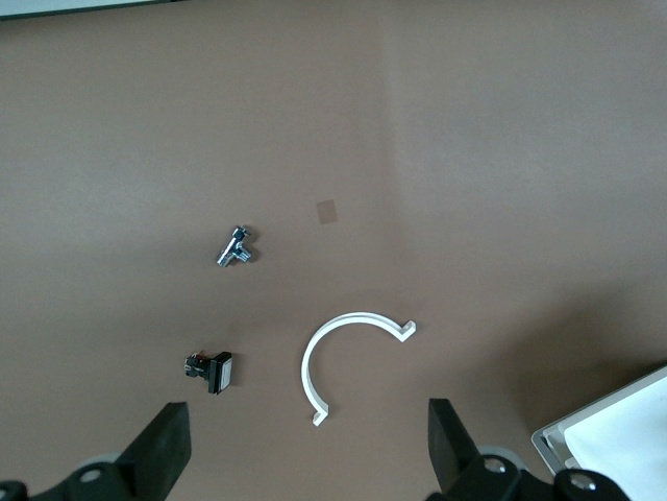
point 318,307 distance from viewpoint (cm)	56.0
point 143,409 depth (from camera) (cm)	59.3
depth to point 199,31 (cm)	51.5
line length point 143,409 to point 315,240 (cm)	36.0
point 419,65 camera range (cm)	51.0
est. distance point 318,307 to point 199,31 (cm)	39.2
